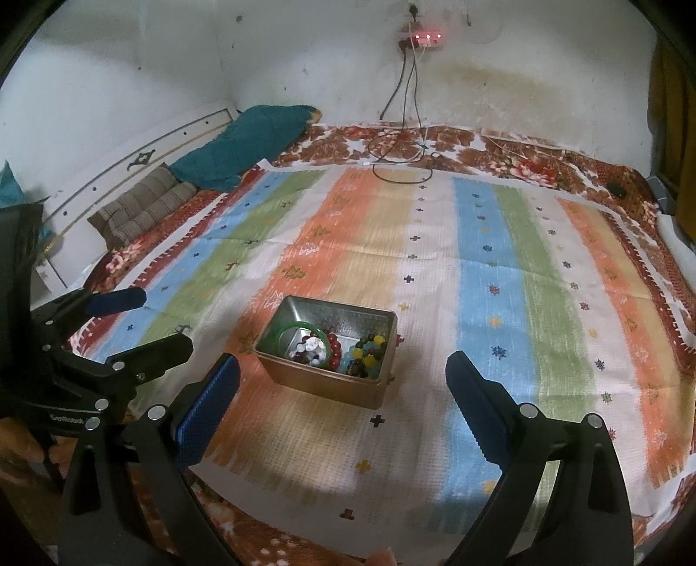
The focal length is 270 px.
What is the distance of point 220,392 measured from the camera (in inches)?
3.45

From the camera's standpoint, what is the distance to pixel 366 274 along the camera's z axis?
0.433m

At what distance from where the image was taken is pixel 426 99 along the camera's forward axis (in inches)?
32.90

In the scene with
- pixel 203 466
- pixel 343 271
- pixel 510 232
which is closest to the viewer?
pixel 203 466

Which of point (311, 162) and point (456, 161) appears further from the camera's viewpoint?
point (311, 162)

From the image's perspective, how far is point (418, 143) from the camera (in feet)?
2.781

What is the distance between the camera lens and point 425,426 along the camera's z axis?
0.808ft

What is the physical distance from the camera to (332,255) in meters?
0.474

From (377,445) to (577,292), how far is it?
0.427 m

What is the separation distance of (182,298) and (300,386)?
30.1 cm

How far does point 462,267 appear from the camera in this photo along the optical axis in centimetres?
41.6

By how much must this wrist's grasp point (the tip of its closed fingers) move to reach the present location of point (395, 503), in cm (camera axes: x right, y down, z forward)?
(4.4, 16.8, 5.6)

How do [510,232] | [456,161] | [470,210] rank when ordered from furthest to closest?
[456,161] → [470,210] → [510,232]

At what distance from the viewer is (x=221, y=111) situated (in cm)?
101.4

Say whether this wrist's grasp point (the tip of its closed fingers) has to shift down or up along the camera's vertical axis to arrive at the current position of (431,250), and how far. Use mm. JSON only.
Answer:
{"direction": "up", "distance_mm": 98}

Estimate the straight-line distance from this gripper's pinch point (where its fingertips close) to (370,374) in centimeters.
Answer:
18.0

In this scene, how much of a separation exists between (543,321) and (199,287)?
0.587m

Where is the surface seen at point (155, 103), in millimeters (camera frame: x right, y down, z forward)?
(-799, -755, 701)

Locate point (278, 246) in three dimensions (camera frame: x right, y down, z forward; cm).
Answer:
(-13.5, -7.5, 50.8)

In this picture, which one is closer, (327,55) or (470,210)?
(470,210)

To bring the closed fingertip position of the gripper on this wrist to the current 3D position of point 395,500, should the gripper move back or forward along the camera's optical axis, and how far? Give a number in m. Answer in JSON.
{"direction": "forward", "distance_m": 0.060}

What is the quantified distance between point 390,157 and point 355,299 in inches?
23.97

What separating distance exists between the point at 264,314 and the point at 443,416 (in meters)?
0.280

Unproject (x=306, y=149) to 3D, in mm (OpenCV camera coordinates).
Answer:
(-156, -517, 925)

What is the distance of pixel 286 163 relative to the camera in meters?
0.874

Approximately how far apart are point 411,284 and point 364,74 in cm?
95.0

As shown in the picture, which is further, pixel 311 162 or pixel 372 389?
pixel 311 162
